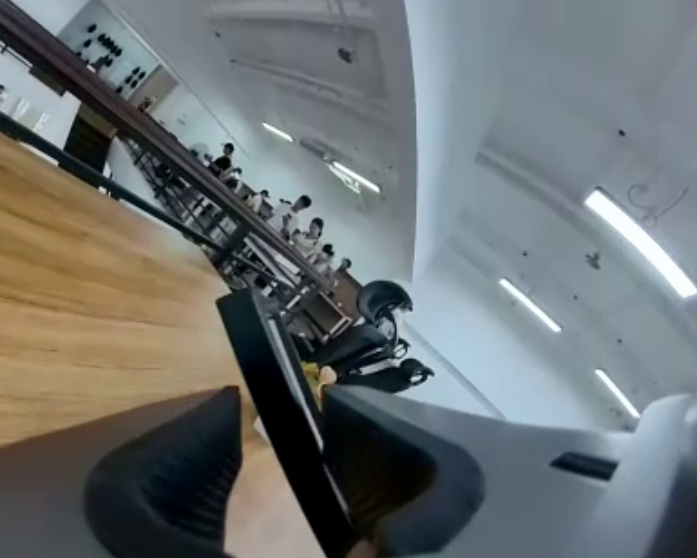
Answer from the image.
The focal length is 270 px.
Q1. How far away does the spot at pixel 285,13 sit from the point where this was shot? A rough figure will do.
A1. about 2.7 m

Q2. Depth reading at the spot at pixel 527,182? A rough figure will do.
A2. about 3.0 m

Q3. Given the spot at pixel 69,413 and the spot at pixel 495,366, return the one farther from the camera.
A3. the spot at pixel 495,366

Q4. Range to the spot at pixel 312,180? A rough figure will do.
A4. about 5.6 m

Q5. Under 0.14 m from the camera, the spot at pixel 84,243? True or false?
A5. false

